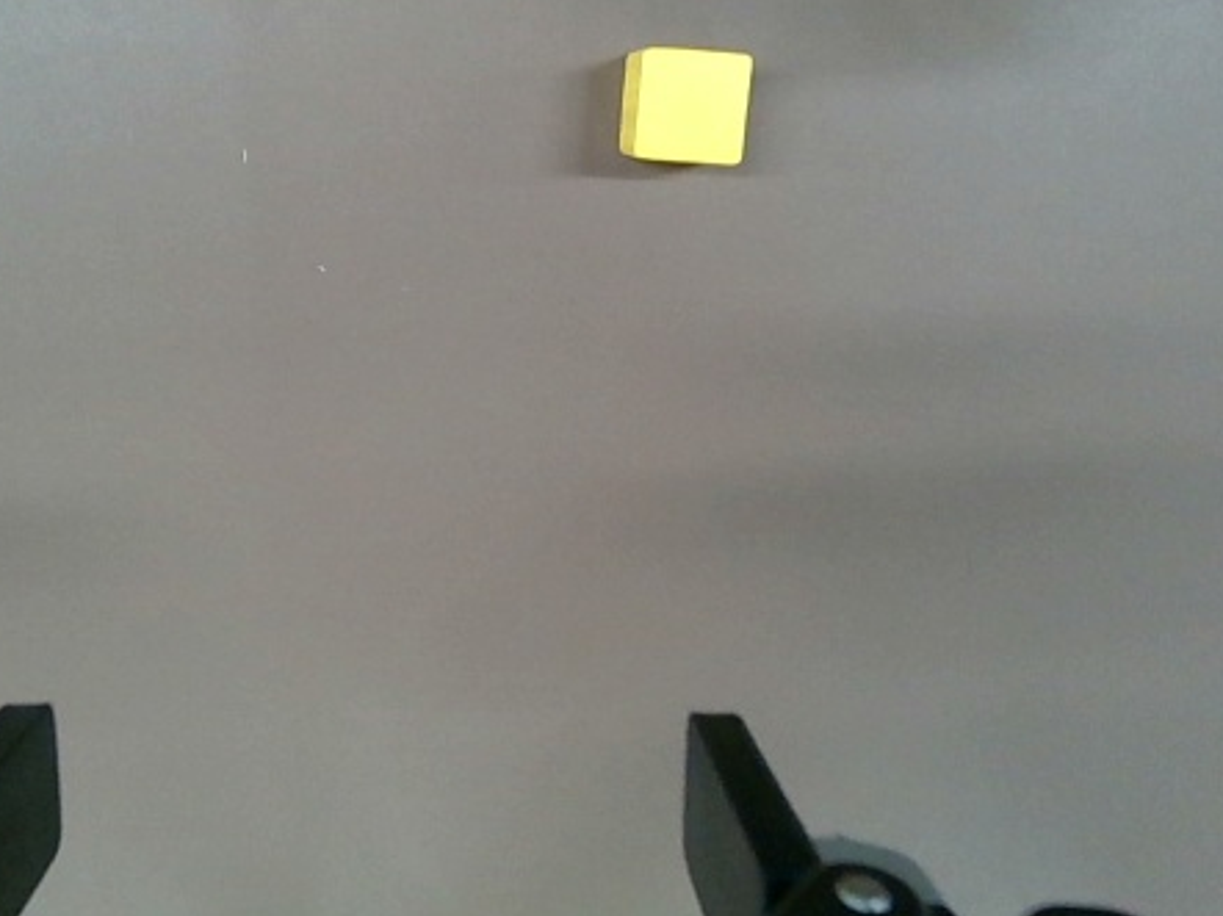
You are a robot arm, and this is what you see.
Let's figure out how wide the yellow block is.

Around 0.05 meters

